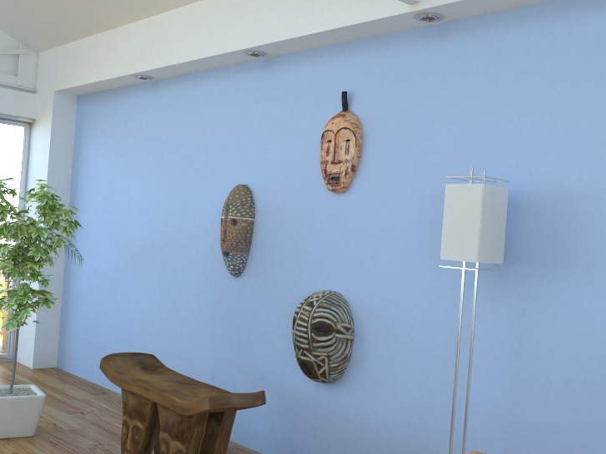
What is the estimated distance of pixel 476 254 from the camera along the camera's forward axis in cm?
281

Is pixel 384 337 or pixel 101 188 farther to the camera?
pixel 101 188

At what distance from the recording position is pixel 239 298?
167 inches

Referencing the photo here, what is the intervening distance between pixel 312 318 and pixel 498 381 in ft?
3.13

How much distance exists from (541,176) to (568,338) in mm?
631

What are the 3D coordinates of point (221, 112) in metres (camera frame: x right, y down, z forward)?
(-0.49, -0.70, 4.49)

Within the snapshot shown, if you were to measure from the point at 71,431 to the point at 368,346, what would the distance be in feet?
6.02

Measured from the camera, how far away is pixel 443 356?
3.19 metres

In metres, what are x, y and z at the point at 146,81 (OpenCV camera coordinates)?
(-1.10, -1.02, 5.17)

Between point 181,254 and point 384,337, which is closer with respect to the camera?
point 384,337

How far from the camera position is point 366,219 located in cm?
357

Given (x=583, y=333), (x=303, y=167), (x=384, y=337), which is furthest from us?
(x=303, y=167)

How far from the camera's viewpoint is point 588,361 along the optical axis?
2.72m

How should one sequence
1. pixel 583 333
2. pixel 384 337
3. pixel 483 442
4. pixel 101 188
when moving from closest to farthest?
1. pixel 583 333
2. pixel 483 442
3. pixel 384 337
4. pixel 101 188

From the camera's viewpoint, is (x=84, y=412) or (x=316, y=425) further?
(x=84, y=412)

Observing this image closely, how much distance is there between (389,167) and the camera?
3485mm

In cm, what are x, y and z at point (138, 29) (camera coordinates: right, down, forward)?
(-109, -131, 490)

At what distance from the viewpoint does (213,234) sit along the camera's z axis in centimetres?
447

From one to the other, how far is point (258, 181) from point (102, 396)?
201cm

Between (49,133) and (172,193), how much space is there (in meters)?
1.61

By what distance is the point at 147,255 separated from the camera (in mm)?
5011

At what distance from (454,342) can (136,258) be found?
2684 millimetres

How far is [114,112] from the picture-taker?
548 cm
